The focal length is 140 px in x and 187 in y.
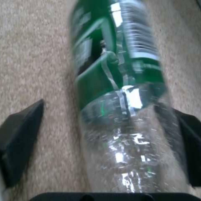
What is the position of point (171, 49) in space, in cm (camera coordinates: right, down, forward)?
(9.6, -5.2, 19.3)

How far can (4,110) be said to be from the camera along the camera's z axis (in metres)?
0.11

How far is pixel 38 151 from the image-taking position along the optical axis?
0.10m

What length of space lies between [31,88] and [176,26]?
0.22 metres

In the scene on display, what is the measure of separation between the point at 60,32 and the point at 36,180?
11.6cm

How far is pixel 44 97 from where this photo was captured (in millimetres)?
121

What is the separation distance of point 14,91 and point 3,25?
6.2cm

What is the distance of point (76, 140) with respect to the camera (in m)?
0.12

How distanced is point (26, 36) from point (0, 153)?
0.343ft

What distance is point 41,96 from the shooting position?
0.12 meters

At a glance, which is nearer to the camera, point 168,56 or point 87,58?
point 87,58

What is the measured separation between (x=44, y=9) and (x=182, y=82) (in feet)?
0.59

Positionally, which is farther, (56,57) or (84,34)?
(56,57)

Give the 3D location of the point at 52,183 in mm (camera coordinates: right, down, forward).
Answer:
(-37, 48, 100)

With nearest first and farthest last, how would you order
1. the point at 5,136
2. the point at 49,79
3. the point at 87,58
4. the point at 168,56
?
the point at 5,136, the point at 87,58, the point at 49,79, the point at 168,56

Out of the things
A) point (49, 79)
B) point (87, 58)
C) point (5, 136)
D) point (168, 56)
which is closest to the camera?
point (5, 136)

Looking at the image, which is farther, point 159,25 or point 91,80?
point 159,25

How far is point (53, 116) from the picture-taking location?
11.8 centimetres

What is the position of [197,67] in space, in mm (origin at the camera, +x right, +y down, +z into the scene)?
(128, -33, 193)

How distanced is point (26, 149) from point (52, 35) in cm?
9.9

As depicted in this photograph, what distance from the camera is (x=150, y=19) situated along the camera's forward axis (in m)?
0.21

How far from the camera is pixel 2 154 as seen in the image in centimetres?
6.6

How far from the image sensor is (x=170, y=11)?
0.23 metres
